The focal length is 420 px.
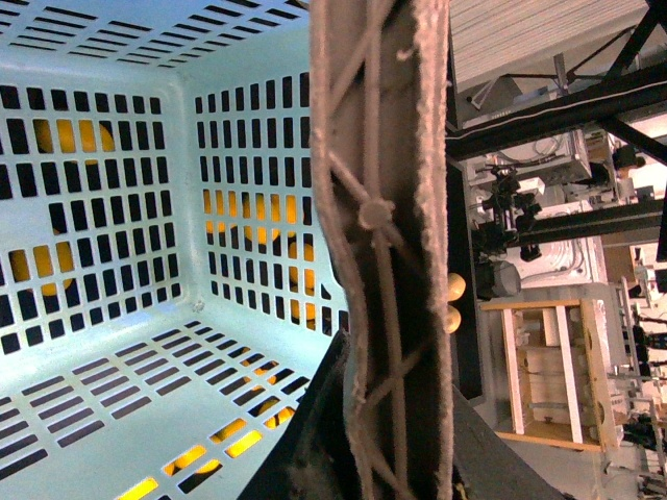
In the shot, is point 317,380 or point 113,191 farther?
point 113,191

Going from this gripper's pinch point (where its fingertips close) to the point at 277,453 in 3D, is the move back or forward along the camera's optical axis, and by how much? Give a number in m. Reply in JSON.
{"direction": "back", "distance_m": 0.035}

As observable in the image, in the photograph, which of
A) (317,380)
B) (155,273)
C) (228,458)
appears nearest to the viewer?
(317,380)

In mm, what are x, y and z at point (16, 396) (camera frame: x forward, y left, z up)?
(266, 205, -91)

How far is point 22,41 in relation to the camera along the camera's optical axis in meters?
0.23

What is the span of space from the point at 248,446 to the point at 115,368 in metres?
0.12

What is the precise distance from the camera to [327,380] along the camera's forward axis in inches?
3.20

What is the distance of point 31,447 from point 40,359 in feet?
0.23

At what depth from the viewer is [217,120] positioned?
311 mm

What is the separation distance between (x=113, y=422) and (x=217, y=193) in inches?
6.93

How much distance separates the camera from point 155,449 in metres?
0.23

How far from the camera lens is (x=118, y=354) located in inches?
12.30

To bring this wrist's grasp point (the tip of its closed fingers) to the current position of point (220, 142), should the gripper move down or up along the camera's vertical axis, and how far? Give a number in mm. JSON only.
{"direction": "up", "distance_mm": 107}

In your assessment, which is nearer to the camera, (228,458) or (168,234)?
(228,458)

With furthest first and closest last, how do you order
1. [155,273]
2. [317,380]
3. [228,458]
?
[155,273] > [228,458] > [317,380]

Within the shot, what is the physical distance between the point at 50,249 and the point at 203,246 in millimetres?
110

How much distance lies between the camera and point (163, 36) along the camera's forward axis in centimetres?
24.3

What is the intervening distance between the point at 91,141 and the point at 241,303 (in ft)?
0.53

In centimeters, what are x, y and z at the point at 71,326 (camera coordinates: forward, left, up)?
(29.5, 18.7, -5.1)

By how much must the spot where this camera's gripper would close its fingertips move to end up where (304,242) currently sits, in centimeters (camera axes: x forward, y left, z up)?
(19.3, 2.9, 3.1)

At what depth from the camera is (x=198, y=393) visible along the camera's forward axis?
27.5cm

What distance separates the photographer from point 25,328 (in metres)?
0.27

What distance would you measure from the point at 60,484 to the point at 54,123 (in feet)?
0.70

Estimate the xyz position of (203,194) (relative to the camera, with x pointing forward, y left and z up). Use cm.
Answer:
(33.9, 10.5, 5.0)

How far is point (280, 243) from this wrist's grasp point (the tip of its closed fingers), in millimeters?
213

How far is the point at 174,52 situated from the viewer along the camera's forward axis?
0.27 metres
